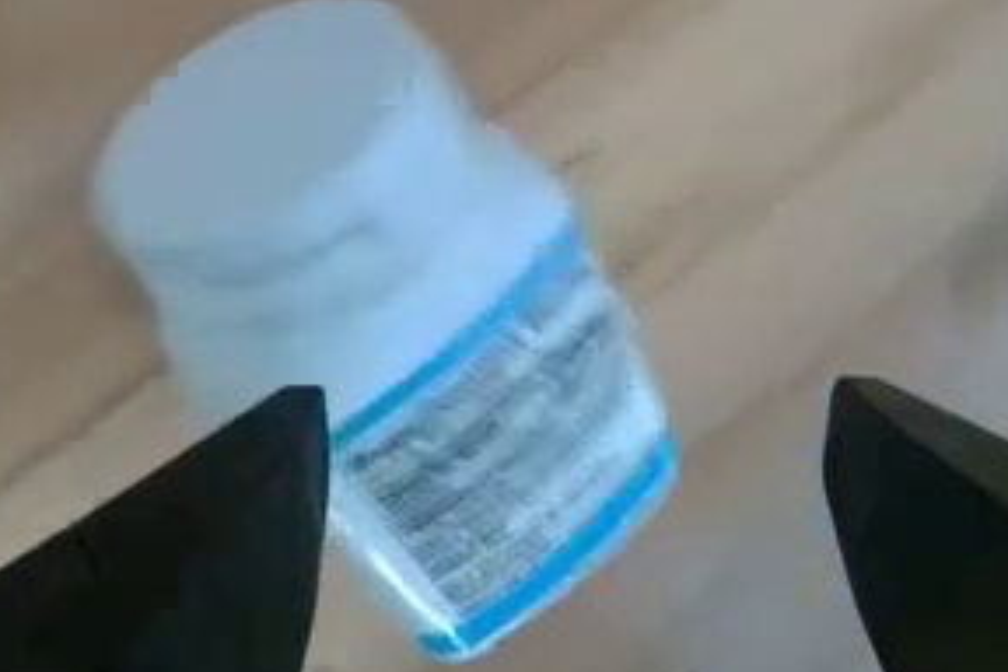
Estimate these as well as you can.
- Is a small rightward camera yaw a good way to centre the larger white cap at (299, 138)? Return JSON.
- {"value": "no"}
- If the white medicine bottle at (344, 232) were pushed to the right in the image, would it end up nearer the photo's centre? Return JSON.
- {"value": "yes"}
- In photo terms, if a rope tied to the larger white cap at (299, 138) is pulled rightwards, does the larger white cap at (299, 138) move away from the centre or toward the centre? Return JSON.
- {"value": "toward the centre"}
- If the image were rotated 180 degrees, which side would the white medicine bottle at (344, 232) be on, right or left? Return JSON.
- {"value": "right"}
